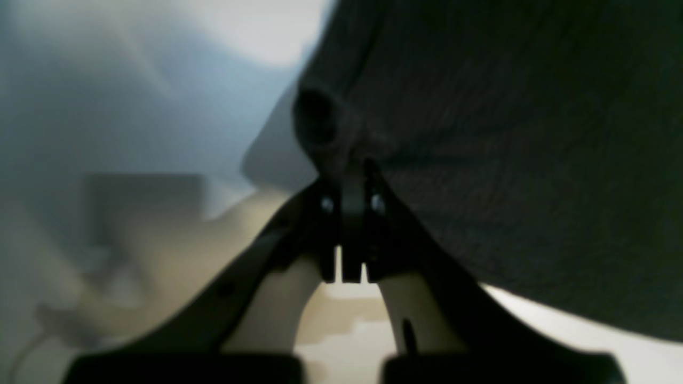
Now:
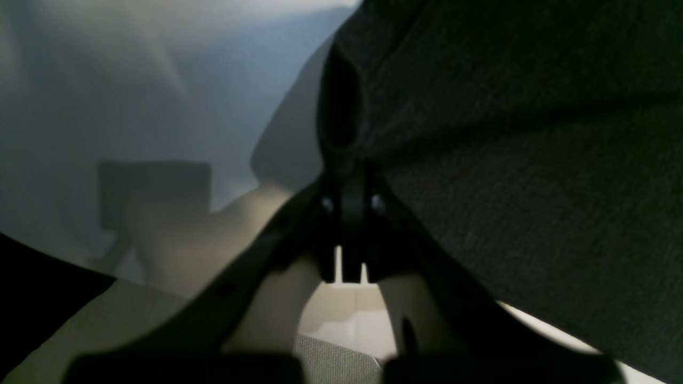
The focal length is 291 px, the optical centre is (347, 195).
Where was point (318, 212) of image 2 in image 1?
on the gripper
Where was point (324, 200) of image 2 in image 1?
on the gripper
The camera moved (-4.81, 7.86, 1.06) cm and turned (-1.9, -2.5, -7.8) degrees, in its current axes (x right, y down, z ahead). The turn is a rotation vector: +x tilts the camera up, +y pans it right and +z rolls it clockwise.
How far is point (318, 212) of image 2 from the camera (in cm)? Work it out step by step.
In image 1: it moves with the camera, so can't triangulate
Depth by eye ≈ 8.8 cm
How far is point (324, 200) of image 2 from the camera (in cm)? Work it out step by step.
In image 1: it moves with the camera, so can't triangulate
Depth by eye ≈ 9.2 cm
